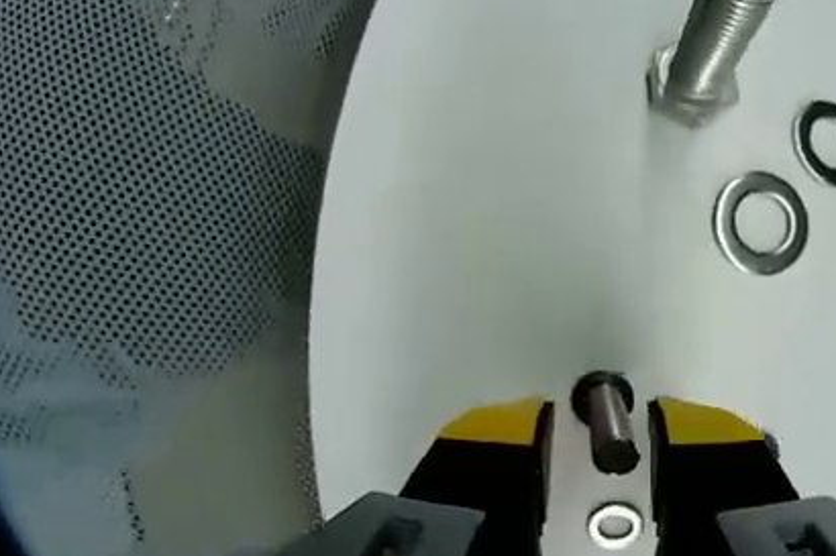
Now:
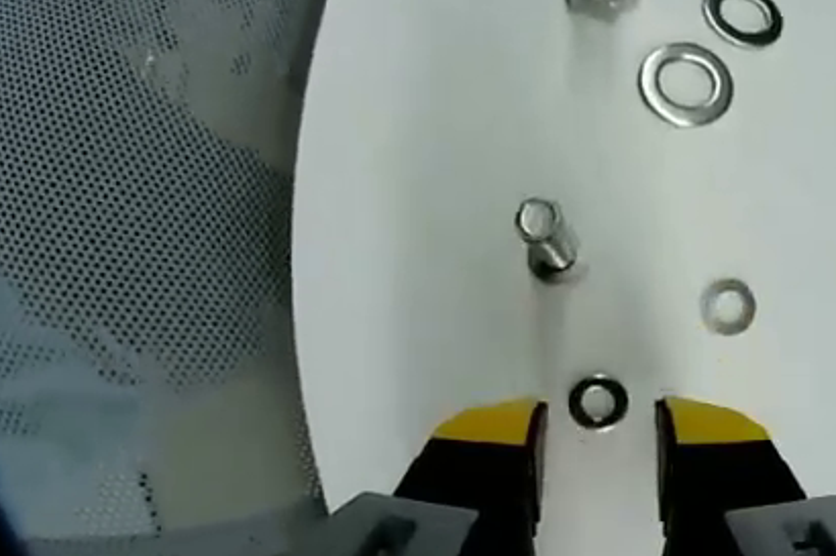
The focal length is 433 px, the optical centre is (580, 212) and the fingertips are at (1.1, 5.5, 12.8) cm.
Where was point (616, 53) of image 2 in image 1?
[693, 169]
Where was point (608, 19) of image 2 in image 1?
[691, 126]
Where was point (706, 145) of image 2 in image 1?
[767, 292]
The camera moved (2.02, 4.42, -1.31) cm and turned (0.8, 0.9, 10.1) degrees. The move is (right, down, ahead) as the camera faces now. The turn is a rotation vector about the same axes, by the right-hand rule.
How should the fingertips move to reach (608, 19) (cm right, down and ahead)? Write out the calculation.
In image 1: (691, 126)
Lens distortion: too large to triangulate
Depth ≈ 16.4 cm
Right of the camera ≈ 1.1 cm
Down from the camera ≈ -7.9 cm
Offset = (right, down, depth) - fingertips = (1.1, -7.9, 16.4) - (1.1, 5.5, 12.8) = (0.0, -13.4, 3.6) cm
Between the fingers? no
